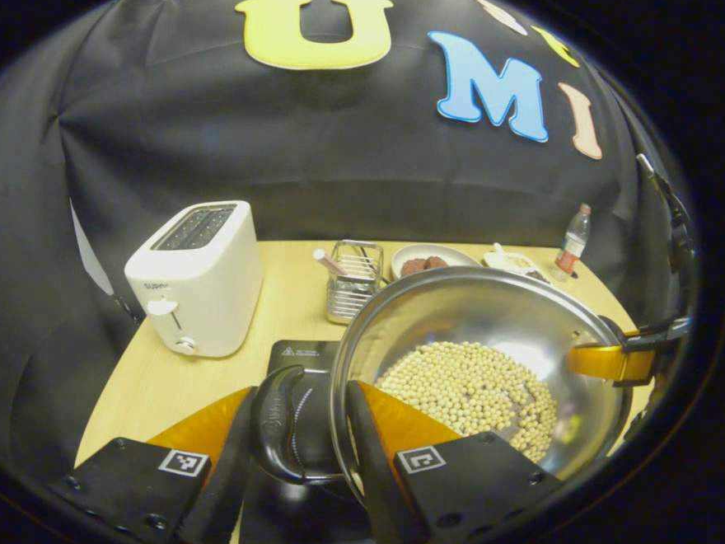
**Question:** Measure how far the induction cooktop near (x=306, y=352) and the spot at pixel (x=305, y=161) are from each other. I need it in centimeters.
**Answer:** 43 centimeters

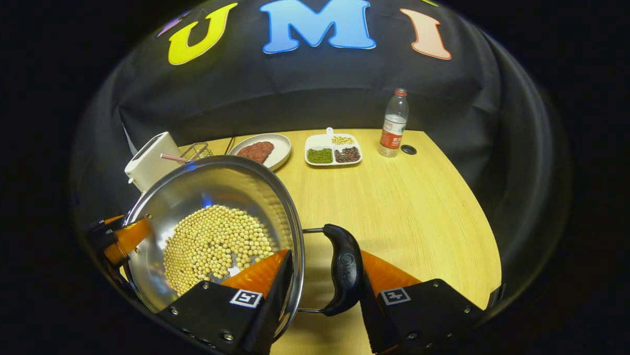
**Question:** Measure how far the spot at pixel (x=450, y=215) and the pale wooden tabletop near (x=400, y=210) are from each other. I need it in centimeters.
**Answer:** 13 centimeters

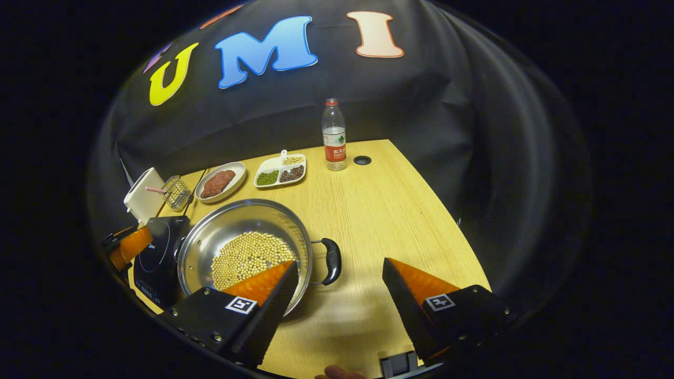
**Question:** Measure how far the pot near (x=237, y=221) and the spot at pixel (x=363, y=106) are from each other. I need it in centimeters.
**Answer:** 53 centimeters

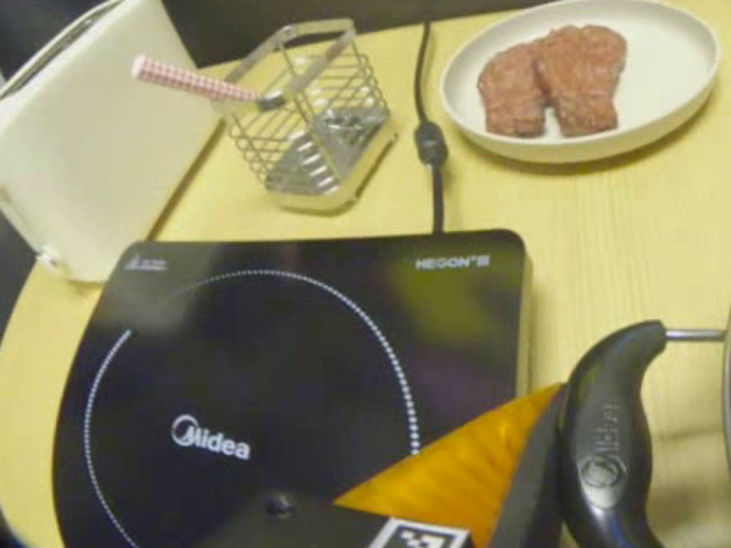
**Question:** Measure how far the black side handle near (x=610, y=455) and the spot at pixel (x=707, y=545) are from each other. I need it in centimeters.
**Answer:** 12 centimeters

